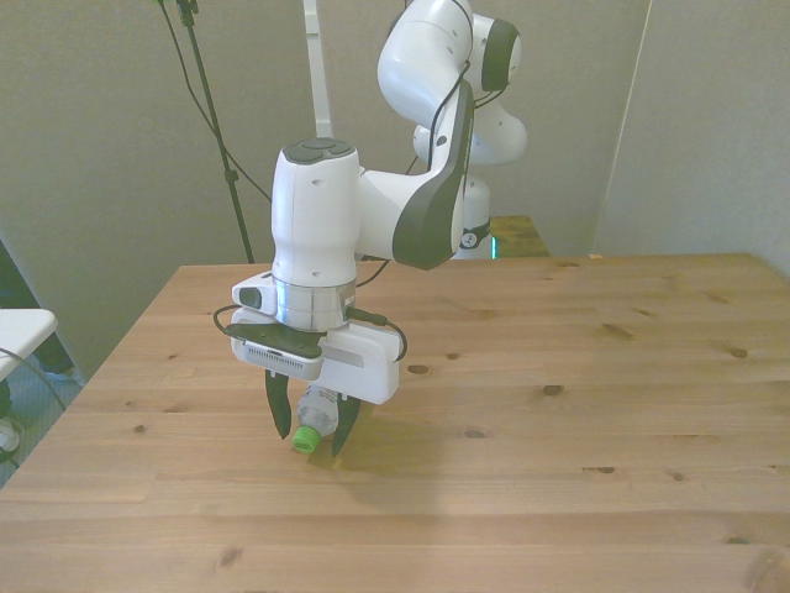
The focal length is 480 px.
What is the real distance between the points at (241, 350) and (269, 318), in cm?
7.6
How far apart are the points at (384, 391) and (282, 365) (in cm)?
12.7
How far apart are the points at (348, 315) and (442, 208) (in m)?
0.15
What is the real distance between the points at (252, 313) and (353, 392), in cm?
13.9
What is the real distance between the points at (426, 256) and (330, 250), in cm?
10.6
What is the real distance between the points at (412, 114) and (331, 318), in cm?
30.6
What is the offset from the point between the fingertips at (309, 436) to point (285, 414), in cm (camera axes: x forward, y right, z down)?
1.3, -3.2, -2.4
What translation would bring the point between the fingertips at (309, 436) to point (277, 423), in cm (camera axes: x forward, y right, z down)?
-0.1, -3.9, -1.7
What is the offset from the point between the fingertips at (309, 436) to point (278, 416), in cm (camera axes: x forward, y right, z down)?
-0.2, -3.7, -2.5
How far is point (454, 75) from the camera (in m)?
0.58
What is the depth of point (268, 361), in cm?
54.8
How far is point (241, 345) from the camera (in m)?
0.56
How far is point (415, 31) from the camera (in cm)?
59.3
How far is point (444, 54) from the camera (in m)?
0.59
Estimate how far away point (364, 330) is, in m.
0.49
